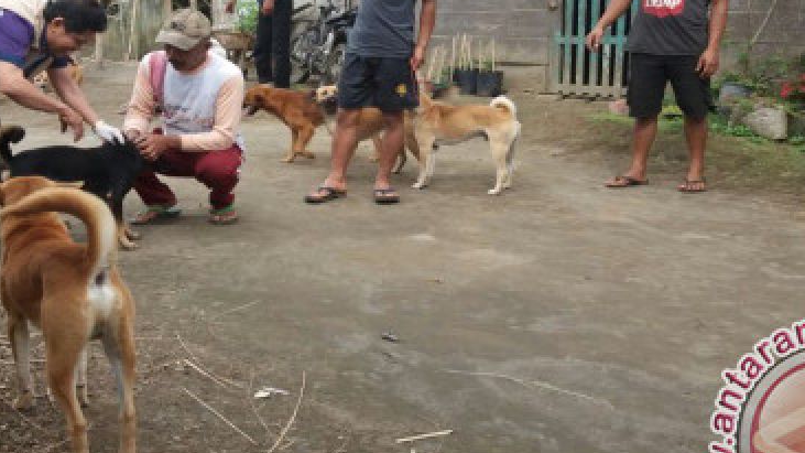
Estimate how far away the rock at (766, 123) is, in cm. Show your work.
Endpoints: (744, 122), (788, 122)
True size ≈ 35.1 cm
Apparent size = 788 - 744 = 44 px
Focal length ≈ 900 px
Distance = focal length × true size / apparent size = 900 × 35.1 / 44 = 718.0 cm
